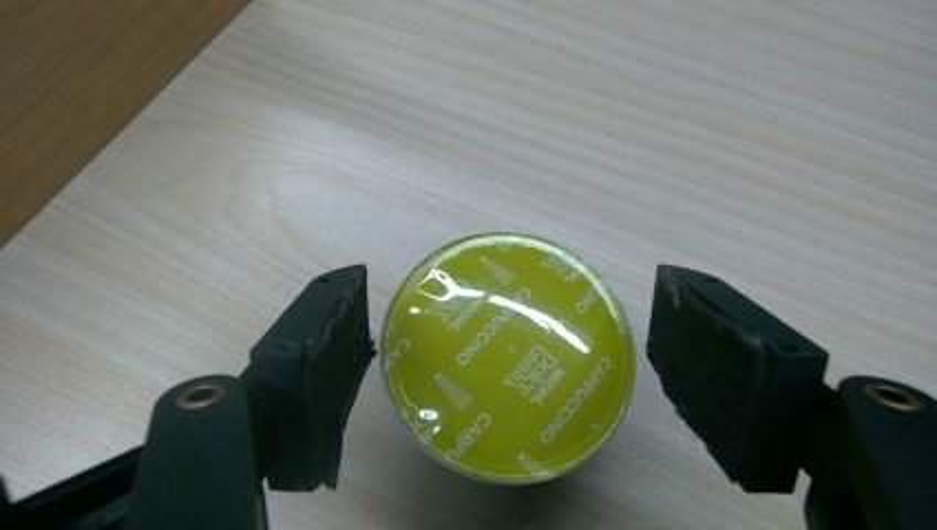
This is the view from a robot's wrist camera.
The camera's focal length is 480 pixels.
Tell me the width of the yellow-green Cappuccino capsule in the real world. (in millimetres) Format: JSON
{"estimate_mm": 49}
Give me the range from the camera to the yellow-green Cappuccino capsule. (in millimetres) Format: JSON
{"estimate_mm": 81}
